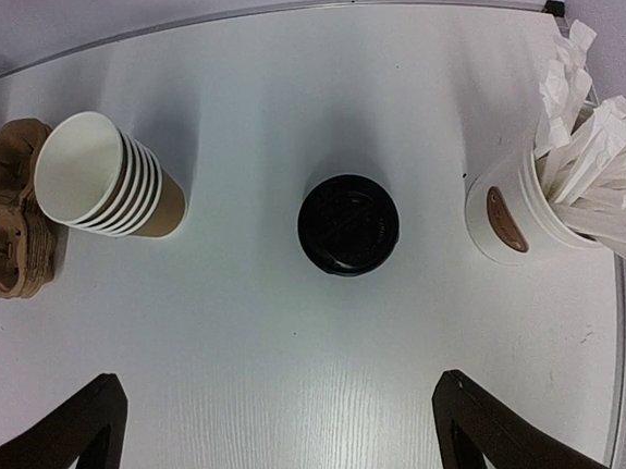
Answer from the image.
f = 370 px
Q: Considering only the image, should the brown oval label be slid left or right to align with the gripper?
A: left
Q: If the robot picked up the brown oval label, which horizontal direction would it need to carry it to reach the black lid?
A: left
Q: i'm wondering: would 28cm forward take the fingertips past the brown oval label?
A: yes
